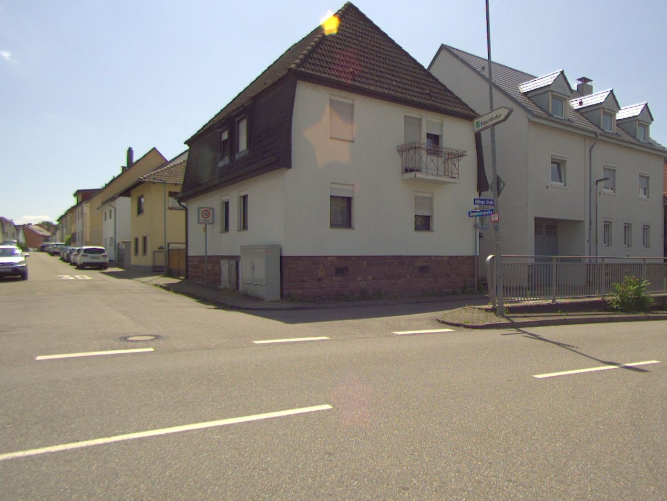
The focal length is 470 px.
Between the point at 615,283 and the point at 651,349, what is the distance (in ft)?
24.6

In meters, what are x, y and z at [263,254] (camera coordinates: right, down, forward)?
(-2.15, 0.12, 14.58)

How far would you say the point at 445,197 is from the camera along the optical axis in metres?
18.5

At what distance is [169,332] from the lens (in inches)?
340

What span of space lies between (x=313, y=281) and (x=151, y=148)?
136ft

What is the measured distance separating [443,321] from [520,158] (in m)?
13.7

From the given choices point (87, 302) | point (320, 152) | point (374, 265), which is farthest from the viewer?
point (374, 265)

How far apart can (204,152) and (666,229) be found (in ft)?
90.5

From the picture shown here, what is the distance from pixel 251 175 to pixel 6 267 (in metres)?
14.8

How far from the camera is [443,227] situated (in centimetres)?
1843

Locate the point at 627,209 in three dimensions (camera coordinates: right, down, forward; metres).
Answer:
(17.02, -2.25, 26.27)

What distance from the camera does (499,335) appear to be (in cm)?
889

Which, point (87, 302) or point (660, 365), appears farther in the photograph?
point (87, 302)

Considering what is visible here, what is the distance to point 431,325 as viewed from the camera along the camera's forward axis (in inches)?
386

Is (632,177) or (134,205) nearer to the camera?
(632,177)

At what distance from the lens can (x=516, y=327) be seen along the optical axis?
32.9ft

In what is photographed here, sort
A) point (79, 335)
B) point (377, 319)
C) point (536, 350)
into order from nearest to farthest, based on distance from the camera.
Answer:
point (536, 350), point (79, 335), point (377, 319)

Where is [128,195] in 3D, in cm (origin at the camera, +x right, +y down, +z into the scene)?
(-1786, -458, 4210)

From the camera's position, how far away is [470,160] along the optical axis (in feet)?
63.2

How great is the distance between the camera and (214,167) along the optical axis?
1949 centimetres

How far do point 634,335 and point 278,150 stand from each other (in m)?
10.5

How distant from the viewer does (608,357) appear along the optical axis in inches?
278
